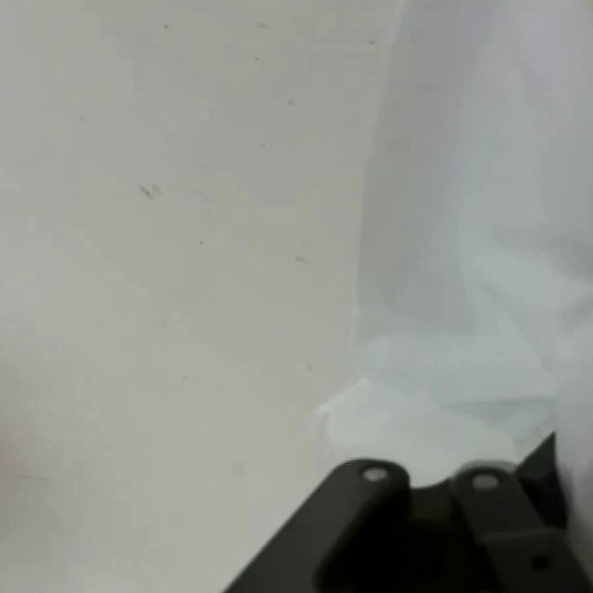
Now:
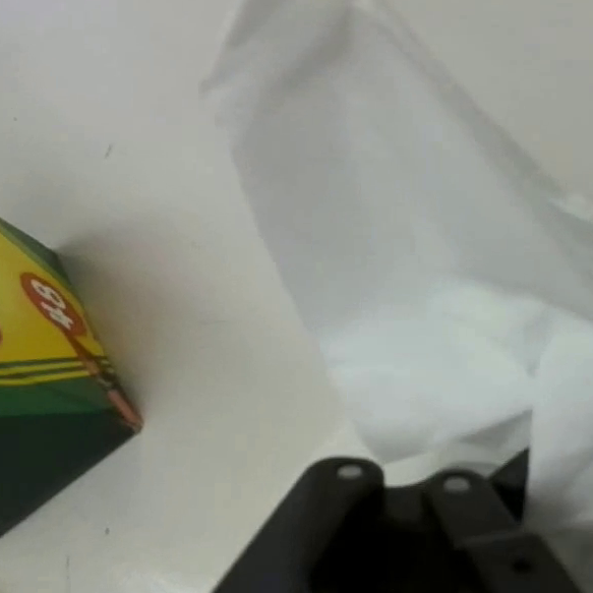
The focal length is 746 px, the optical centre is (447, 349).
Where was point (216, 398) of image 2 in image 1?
[27, 570]
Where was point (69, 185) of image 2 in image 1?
out of view
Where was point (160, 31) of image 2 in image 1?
out of view
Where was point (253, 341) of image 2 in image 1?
[78, 508]
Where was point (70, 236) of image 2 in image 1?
out of view
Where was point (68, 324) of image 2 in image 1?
out of view
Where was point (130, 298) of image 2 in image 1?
out of view
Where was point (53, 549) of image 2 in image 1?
out of view
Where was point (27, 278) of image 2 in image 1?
out of view
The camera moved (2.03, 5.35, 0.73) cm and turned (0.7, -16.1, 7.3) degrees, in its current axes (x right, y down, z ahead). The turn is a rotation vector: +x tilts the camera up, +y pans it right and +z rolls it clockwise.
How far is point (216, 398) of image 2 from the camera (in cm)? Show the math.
In image 1: (27, 570)
Lens distortion: small
Corrected for the turn = (27, 570) rotated by (-0.7, 16.1, -7.3) degrees = (297, 591)
Shift in y = 591 - 398 = 193 px
Pixels from centre = 591 - 349 = 242 px
Depth = (focal length · move down - pixels from centre · move ahead) / shift = (746 · 5.35 - 242 · 0.73) / 193 = (3991.1 - 176.66) / 193 = 3814.44 / 193 = 19.8 cm
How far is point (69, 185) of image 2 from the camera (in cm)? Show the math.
In image 1: out of view, so can't triangulate
Depth ≈ 24.2 cm
